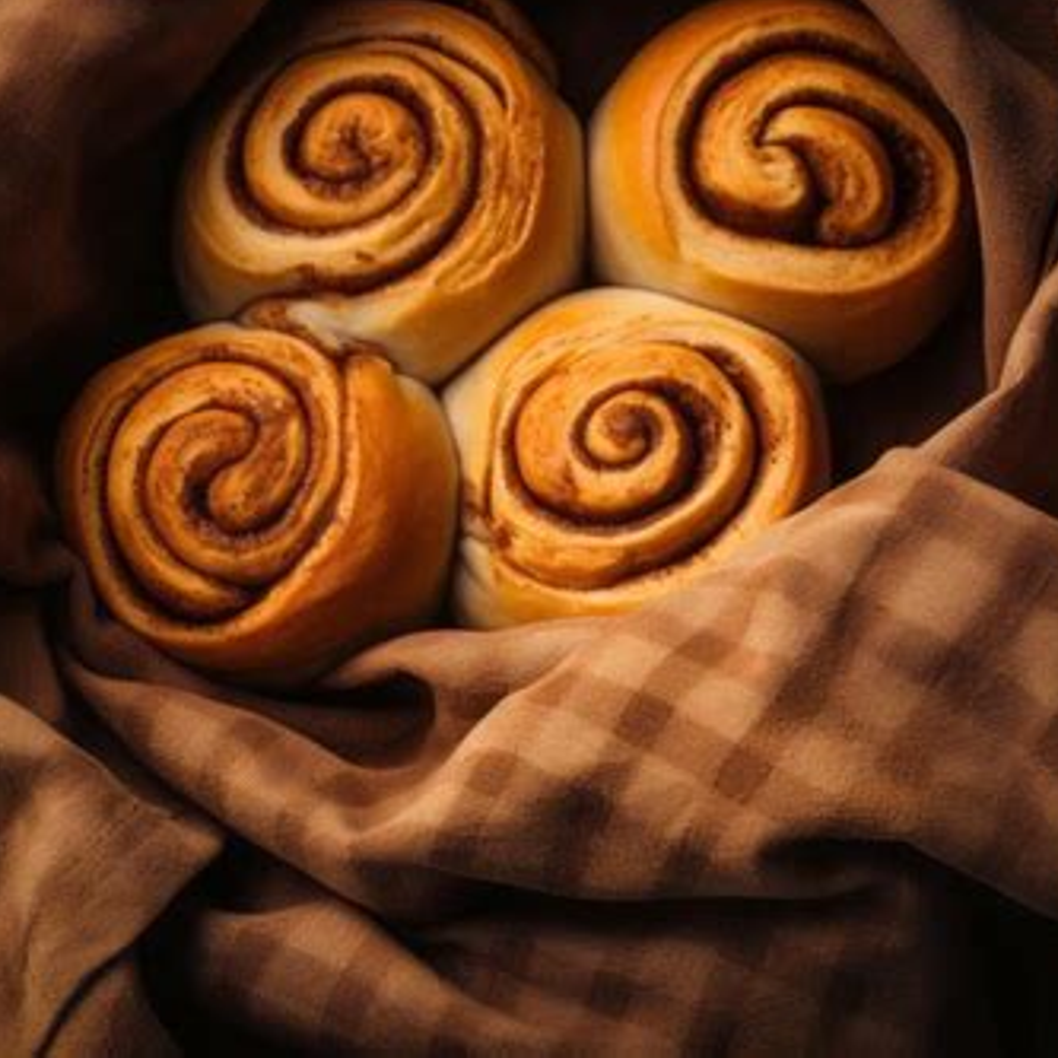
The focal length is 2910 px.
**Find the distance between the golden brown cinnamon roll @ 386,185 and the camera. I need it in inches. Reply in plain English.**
I'd estimate 22.5 in.

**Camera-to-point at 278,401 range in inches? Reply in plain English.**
It's roughly 22.1 in from the lens.

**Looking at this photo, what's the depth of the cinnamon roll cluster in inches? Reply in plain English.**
22.3 in from the camera.

